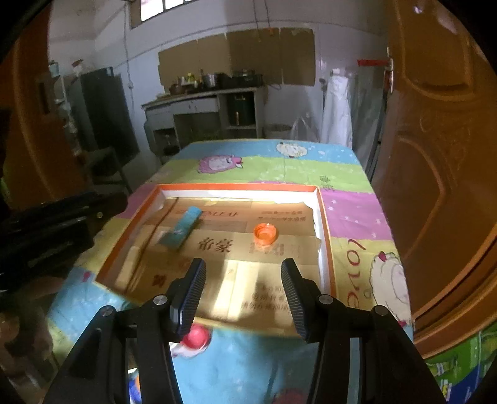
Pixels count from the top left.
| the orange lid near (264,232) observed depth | 26cm |
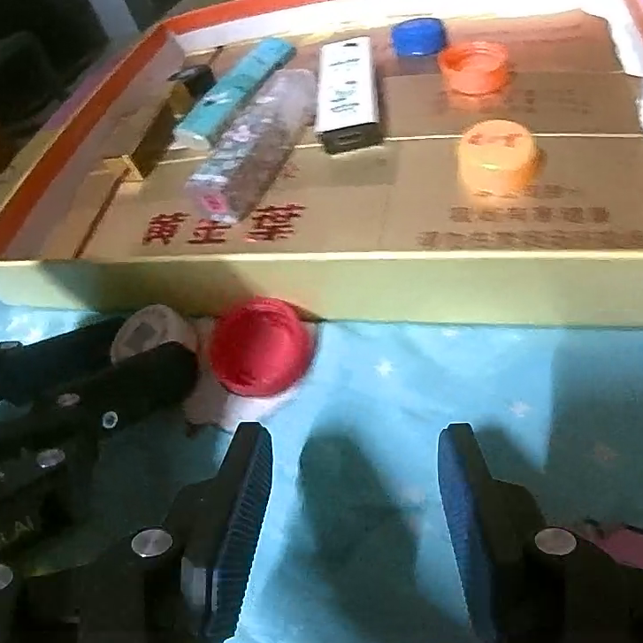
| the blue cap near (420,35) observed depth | 26cm |
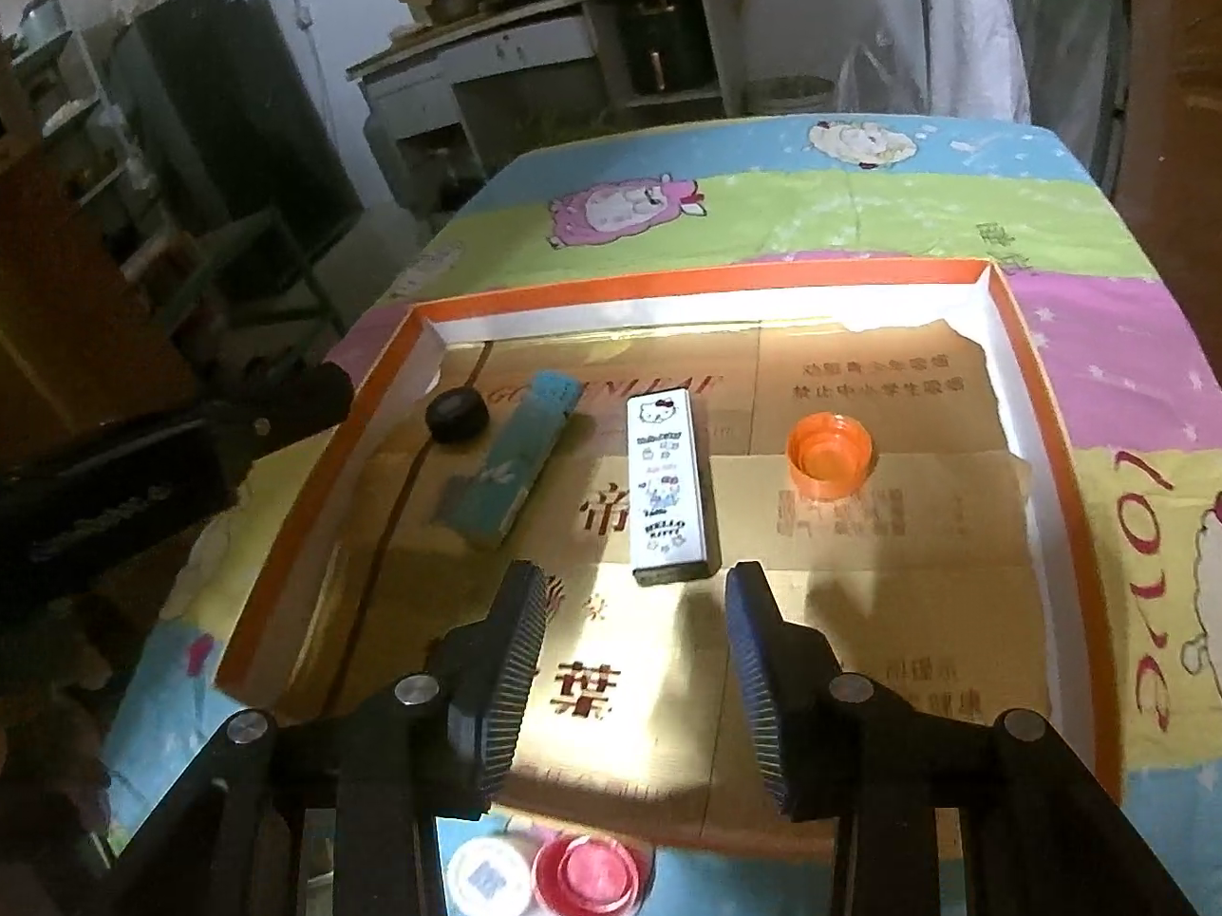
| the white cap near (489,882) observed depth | 13cm |
